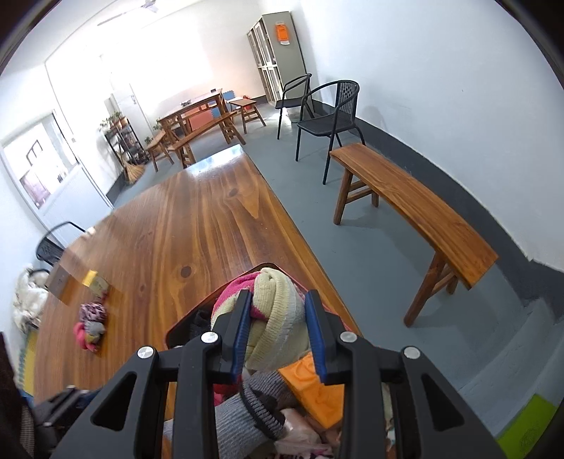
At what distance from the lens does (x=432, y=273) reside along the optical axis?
64.9 centimetres

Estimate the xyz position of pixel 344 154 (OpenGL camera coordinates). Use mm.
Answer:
(363, 473, -1080)

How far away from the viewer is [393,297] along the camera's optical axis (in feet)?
3.127

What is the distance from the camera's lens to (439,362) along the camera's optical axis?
2.168ft

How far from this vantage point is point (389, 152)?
1.629m

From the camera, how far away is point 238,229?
0.414m

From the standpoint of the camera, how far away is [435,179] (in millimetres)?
1197

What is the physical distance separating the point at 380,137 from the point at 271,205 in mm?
1769

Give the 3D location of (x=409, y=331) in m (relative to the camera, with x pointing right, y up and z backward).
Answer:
(0.612, -0.418, -0.815)

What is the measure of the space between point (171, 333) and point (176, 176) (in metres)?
0.604

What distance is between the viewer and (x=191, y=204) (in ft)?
1.725

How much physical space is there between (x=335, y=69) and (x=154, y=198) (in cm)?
227.8

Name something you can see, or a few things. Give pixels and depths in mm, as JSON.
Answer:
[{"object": "rolled sock", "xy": [275, 317], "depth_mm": 94}]

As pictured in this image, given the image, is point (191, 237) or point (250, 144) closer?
point (191, 237)

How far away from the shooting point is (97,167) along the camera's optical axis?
2270 millimetres

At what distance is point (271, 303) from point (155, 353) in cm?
5.8

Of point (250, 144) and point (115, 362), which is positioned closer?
point (115, 362)

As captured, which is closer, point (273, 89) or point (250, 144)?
point (250, 144)
